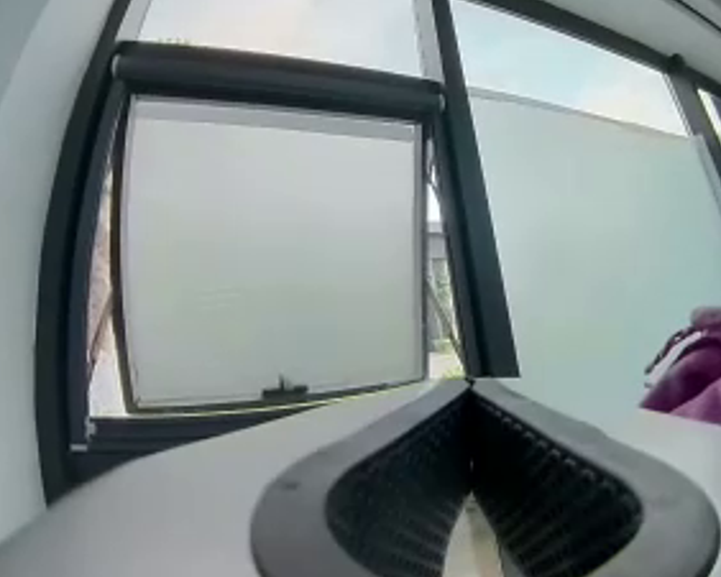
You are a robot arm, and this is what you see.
What's the distance to the surface at x=607, y=80 from the camera position? Measure in cm. Roughly is fine. Number only.

136

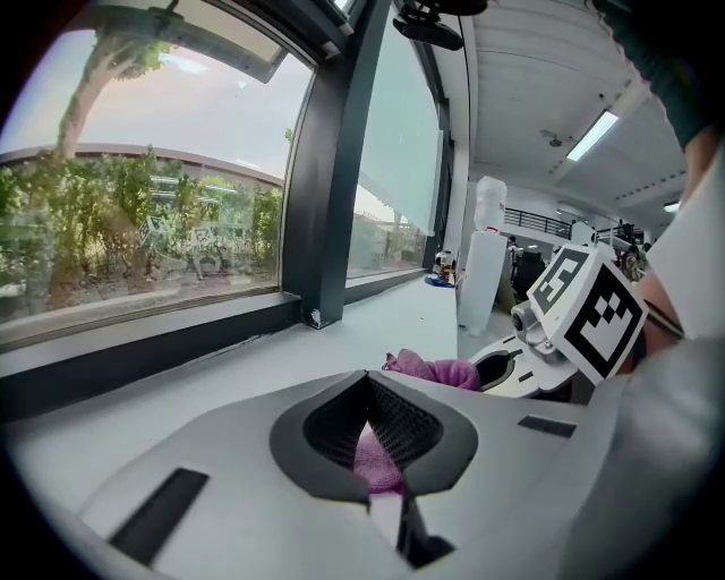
What's the distance to the surface at x=453, y=357 from the camera position? Measure in cm. Roughly is fine. Number only.

29

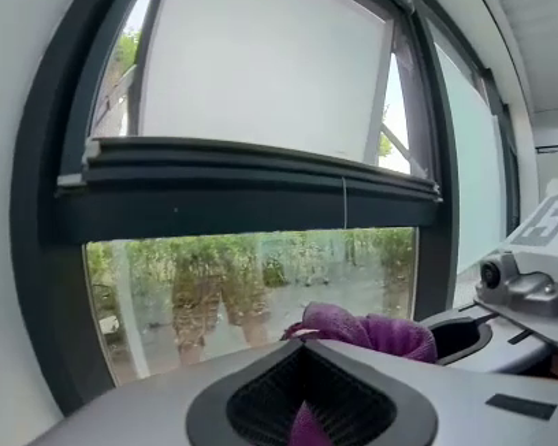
What's the distance to the surface at x=227, y=349 from the camera position? Measure in cm. Roughly is fine. Number only.

39

